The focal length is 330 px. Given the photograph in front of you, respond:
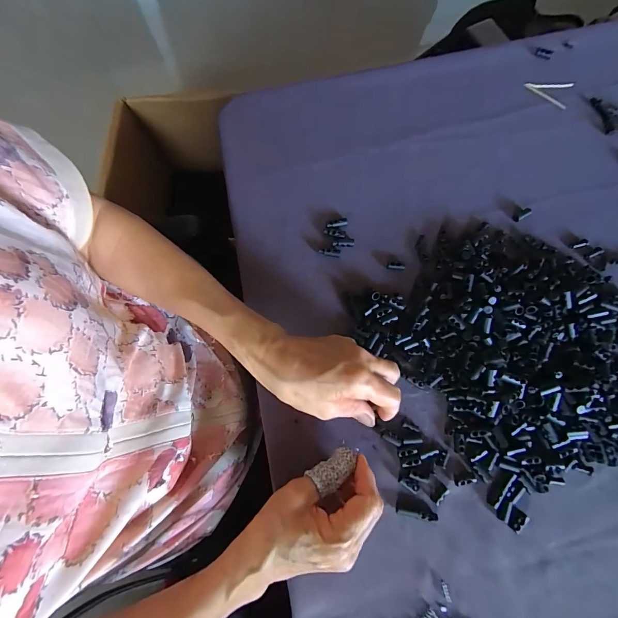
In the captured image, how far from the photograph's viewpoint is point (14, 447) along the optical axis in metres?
0.168

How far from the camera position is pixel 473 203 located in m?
0.391

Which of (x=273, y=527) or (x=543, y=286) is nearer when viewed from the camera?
(x=273, y=527)

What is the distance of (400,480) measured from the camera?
30.7 cm

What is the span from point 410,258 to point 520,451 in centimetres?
21.2

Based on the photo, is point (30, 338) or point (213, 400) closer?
point (30, 338)

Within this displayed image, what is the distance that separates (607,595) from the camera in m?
0.287

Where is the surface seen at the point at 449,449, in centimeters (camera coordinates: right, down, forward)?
(13.3, 13.3, 31.7)

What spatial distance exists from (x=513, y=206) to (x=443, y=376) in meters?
0.218

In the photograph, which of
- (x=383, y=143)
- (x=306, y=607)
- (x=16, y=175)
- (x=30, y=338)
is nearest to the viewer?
(x=30, y=338)

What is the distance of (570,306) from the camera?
1.073 ft

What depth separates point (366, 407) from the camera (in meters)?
0.295

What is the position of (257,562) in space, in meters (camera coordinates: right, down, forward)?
(-0.038, 0.184, 0.243)

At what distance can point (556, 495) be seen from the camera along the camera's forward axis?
0.304 metres

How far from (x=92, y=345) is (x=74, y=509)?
0.307 feet

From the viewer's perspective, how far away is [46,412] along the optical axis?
0.181 metres

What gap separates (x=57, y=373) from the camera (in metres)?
0.185

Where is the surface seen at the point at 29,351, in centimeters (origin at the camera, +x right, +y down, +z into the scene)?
(-14.4, 2.2, 17.2)

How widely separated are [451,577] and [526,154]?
459 mm

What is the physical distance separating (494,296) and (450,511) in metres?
0.207

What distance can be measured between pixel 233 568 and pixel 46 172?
31.9 centimetres

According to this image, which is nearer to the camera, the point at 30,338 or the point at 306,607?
the point at 30,338

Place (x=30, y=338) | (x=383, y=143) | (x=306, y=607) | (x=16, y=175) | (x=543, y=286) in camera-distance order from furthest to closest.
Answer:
(x=383, y=143)
(x=543, y=286)
(x=306, y=607)
(x=16, y=175)
(x=30, y=338)
